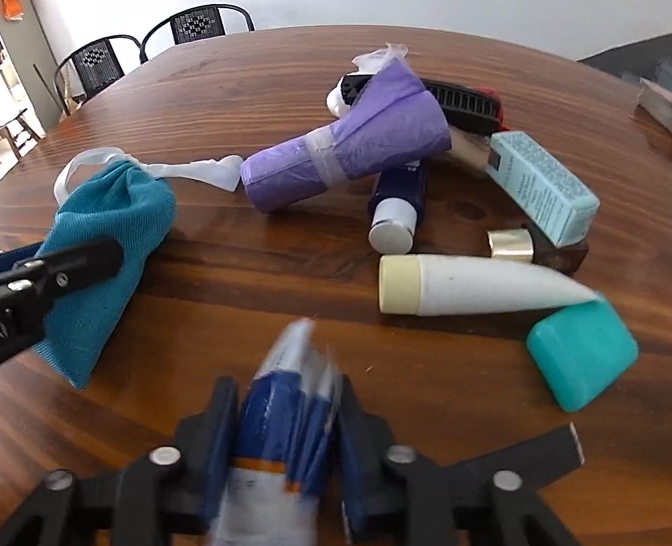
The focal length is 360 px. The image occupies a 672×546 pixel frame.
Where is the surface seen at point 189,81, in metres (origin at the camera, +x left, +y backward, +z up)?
(0.169, -0.372, 0.239)

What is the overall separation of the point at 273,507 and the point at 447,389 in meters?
0.07

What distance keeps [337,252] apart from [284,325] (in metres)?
0.04

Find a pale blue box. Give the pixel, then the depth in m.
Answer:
(541,185), 0.133 m

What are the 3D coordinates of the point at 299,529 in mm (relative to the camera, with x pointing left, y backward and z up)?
(7, -72, -62)

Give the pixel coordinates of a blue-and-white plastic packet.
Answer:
(282, 423)

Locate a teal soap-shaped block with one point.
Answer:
[582, 355]

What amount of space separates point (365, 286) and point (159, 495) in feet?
0.37

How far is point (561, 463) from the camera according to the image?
3.23 inches

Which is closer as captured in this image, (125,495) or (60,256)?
(125,495)

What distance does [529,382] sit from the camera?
11.8cm

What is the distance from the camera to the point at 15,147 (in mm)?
1941

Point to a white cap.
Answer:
[394,205]

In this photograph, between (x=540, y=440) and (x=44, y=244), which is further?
(x=44, y=244)

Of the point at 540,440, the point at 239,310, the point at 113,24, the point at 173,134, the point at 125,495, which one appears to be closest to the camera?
the point at 125,495

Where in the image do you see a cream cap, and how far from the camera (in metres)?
(399, 285), 0.122 metres

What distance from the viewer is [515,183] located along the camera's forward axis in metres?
0.15

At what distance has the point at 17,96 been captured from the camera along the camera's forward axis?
1882 mm

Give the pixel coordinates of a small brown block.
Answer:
[665, 114]

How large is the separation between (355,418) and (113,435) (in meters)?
0.09

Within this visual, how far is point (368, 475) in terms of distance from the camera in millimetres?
71

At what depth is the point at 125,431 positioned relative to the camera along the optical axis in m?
0.11

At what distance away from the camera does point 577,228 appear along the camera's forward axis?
0.13 meters
